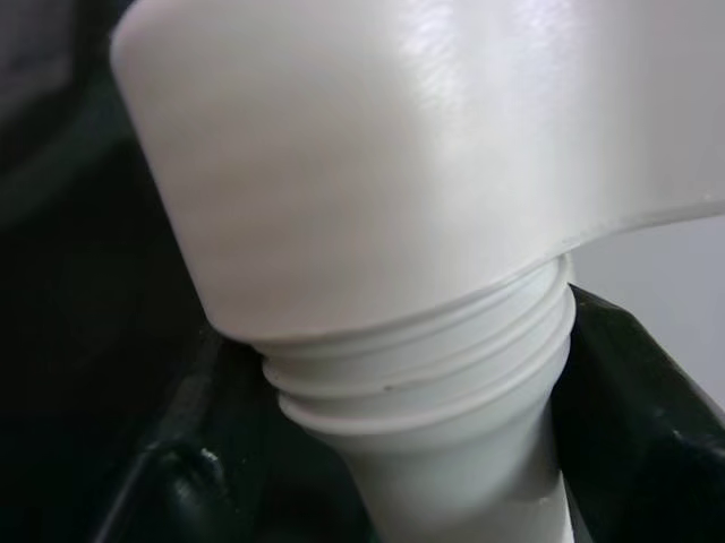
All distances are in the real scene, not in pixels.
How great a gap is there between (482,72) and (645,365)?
43 millimetres

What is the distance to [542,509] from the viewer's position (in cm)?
7.0

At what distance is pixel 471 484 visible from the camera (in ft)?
0.208

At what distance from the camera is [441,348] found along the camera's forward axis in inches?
2.15

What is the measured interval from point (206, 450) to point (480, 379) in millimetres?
35

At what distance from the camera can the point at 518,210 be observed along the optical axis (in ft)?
0.180

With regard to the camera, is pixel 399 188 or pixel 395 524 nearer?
pixel 399 188

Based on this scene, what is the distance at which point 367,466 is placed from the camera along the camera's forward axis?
6.3 centimetres

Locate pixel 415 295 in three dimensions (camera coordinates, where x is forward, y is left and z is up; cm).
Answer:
(5.1, -0.5, -0.3)

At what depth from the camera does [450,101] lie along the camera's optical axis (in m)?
0.051

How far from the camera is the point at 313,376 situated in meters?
0.061

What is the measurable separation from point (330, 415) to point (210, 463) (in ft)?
0.052

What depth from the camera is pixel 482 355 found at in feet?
0.181

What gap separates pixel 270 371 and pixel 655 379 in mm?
51

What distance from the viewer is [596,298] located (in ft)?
0.238

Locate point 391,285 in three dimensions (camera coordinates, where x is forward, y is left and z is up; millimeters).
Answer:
(52, -3, -2)

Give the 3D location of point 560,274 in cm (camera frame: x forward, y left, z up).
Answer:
(6.0, -2.5, 0.0)

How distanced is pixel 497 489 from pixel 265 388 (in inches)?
1.47
